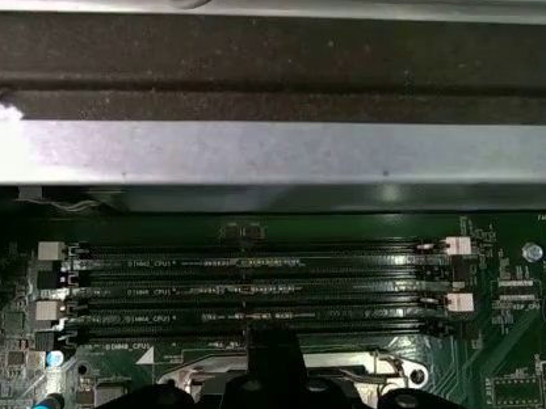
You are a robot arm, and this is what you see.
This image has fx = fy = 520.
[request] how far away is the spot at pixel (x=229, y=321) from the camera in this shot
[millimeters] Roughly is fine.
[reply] 201 millimetres
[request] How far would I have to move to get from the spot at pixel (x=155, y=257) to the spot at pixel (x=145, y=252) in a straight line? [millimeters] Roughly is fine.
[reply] 5 millimetres
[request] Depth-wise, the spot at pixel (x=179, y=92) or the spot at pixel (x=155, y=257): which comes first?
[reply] the spot at pixel (x=179, y=92)
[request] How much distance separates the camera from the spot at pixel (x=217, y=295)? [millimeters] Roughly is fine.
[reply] 201 millimetres
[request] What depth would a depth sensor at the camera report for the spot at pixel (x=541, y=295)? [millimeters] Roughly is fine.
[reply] 220 millimetres
